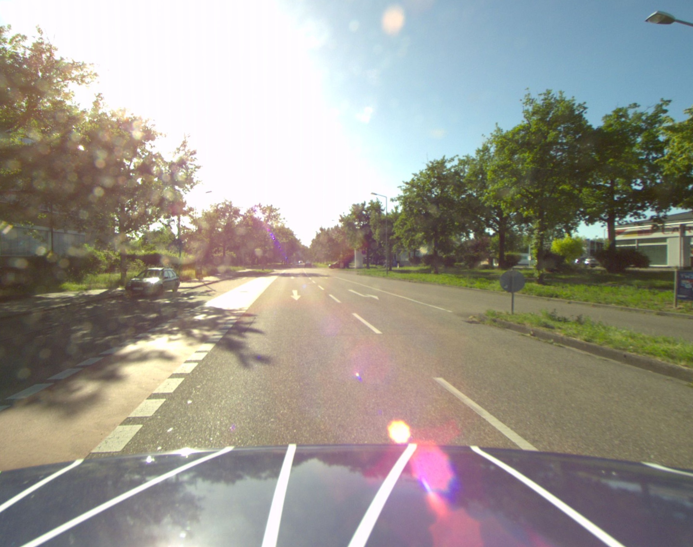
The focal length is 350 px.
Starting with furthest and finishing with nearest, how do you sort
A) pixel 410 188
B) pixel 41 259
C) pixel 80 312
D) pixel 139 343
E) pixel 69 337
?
1. pixel 410 188
2. pixel 41 259
3. pixel 80 312
4. pixel 69 337
5. pixel 139 343

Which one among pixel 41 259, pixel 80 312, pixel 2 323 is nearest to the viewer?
pixel 2 323

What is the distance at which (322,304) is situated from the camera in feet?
45.5

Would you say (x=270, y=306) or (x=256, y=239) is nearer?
(x=270, y=306)

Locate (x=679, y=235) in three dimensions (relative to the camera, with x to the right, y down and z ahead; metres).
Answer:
(26.58, -3.17, 33.60)

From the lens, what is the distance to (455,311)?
12.8 meters

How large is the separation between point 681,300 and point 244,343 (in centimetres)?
1310

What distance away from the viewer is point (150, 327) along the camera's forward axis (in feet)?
29.7

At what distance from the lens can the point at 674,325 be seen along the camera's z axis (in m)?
11.2

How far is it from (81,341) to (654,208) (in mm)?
29862

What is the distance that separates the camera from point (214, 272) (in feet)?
133

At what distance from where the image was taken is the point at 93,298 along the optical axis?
15260mm

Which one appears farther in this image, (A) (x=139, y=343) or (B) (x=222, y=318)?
(B) (x=222, y=318)

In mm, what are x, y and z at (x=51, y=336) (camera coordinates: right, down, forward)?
(-7480, 1604, 7945)

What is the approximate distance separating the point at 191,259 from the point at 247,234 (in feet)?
31.0

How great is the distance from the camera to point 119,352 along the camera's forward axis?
6.51 meters

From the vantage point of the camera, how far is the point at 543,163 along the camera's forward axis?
17.8 m

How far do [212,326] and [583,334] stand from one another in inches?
330

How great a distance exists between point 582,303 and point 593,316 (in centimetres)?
288

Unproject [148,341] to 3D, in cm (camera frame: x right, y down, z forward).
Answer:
(-443, 152, 735)

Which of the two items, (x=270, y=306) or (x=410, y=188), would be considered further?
(x=410, y=188)

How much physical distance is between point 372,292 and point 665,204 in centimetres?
1688

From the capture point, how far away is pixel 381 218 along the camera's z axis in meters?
44.8
